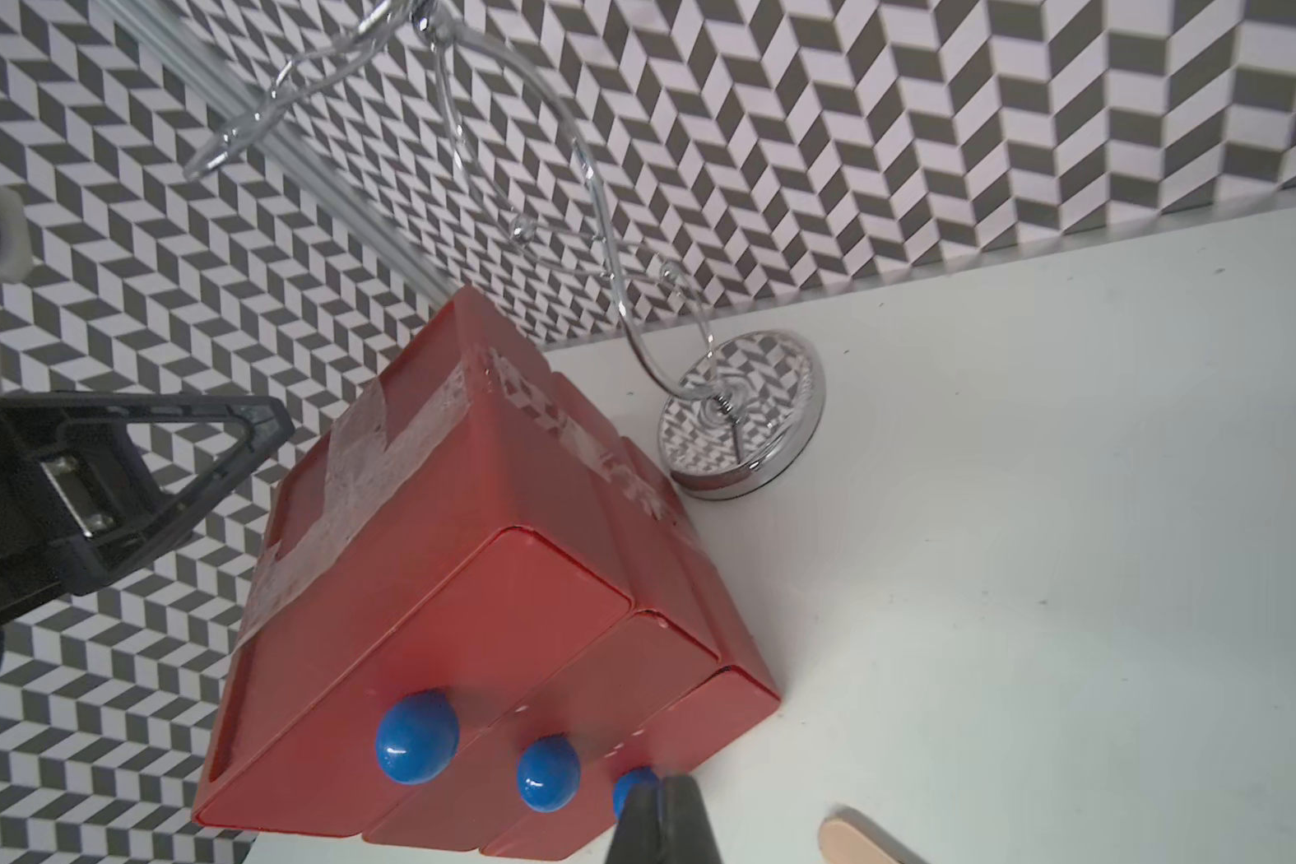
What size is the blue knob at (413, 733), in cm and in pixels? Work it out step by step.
Actual size ≈ 3.0 cm
Edges: (395, 705), (440, 772)
Size in pixels = √((440 - 395)² + (772 - 705)²) = 81 px
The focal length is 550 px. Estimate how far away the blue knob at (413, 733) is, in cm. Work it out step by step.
Depth = focal length × actual size / size in pixels = 550 × 3.0 / 81 = 20.4 cm
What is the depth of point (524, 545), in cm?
19.7
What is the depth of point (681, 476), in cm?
45.5
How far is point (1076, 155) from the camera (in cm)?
33.1
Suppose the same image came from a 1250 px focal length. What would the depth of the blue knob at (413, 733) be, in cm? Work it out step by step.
Depth = focal length × actual size / size in pixels = 1250 × 3.0 / 81 = 46.3 cm
